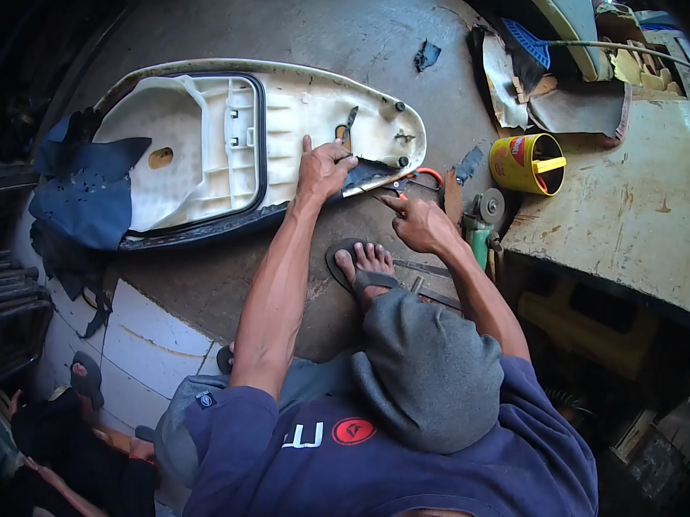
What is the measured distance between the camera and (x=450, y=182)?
1.781 ft

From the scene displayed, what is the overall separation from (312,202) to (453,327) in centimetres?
27.1

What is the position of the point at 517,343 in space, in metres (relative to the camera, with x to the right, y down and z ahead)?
(0.241, 0.118, 0.299)

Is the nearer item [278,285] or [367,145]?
[278,285]

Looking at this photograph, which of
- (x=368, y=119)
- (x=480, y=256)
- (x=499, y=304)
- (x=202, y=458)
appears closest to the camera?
(x=202, y=458)

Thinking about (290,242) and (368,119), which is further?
(368,119)

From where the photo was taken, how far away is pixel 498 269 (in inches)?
24.47

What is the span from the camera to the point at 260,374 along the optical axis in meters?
0.270

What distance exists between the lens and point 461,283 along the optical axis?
34.0cm

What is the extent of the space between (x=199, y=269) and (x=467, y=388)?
551 millimetres

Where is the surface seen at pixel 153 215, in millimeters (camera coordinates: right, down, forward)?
(-357, -83, 396)

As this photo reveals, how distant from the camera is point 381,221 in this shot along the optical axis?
1.877 ft

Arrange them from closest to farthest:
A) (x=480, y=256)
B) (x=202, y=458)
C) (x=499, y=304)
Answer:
(x=202, y=458), (x=499, y=304), (x=480, y=256)

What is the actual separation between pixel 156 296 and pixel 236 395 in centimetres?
43.3

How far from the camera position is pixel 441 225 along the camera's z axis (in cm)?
34.9

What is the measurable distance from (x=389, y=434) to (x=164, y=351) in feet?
1.991

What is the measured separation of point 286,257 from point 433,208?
0.220 m

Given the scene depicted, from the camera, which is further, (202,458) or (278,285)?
(278,285)

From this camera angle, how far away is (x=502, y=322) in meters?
0.307

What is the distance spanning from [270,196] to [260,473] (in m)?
0.423

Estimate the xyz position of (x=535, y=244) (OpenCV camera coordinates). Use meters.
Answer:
(0.426, -0.034, 0.480)

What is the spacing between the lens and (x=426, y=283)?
2.051ft

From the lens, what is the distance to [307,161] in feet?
1.330
